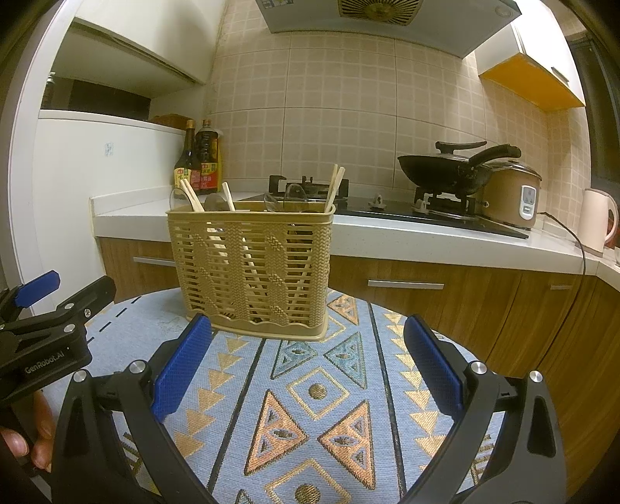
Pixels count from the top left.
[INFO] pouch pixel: No pouch in this image
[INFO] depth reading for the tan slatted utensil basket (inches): 9.3
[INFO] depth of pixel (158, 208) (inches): 18.6
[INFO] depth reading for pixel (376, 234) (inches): 13.9
